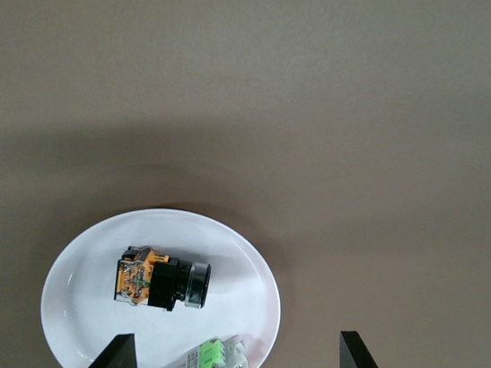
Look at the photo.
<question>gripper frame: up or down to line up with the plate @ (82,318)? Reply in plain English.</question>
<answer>Go down.</answer>
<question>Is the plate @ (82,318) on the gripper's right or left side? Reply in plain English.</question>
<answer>Should be left.</answer>
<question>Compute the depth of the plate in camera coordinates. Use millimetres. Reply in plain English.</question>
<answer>About 283 millimetres from the camera.</answer>
